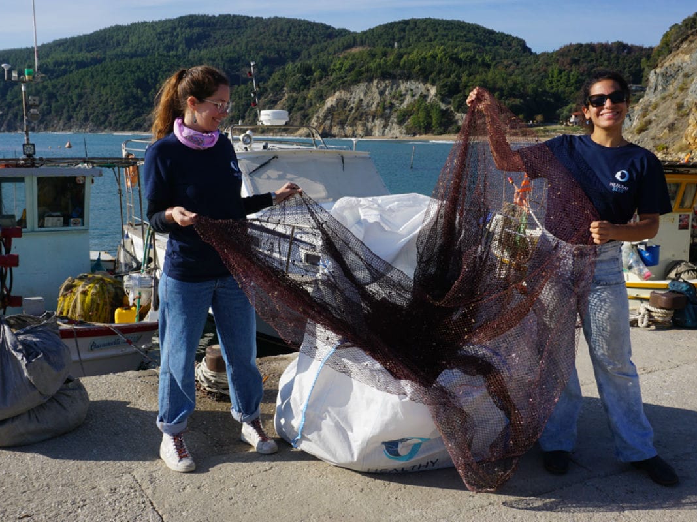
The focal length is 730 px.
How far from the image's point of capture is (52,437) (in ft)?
11.7

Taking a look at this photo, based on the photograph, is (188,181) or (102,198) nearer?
(188,181)

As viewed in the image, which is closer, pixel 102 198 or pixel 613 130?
pixel 613 130

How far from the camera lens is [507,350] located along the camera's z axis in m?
3.28

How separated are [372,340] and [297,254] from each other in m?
0.62

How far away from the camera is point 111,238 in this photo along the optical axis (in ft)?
79.9

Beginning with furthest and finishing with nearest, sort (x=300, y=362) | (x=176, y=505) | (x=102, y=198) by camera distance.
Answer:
1. (x=102, y=198)
2. (x=300, y=362)
3. (x=176, y=505)

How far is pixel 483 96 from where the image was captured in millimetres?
3716

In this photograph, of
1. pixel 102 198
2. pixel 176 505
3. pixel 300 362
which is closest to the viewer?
pixel 176 505

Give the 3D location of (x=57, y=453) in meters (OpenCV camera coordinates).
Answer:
(-1.36, 0.90, 3.42)

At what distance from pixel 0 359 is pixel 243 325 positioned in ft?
3.81

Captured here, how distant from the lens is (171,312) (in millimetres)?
3283

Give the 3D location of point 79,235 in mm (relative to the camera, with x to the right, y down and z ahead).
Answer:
(-3469, -333, 9424)

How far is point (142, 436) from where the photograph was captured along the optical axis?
144 inches

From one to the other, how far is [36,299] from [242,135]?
5.03 meters

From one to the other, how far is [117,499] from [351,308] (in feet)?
4.31

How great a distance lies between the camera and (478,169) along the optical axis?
12.7 ft

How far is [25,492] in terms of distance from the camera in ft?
10.0

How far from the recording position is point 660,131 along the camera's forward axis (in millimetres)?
54345

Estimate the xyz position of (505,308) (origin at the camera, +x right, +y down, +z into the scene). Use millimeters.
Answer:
(709, 217, 3288)

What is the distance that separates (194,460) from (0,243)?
2.76m

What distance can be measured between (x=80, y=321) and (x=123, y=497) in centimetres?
512

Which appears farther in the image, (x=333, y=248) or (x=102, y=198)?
(x=102, y=198)
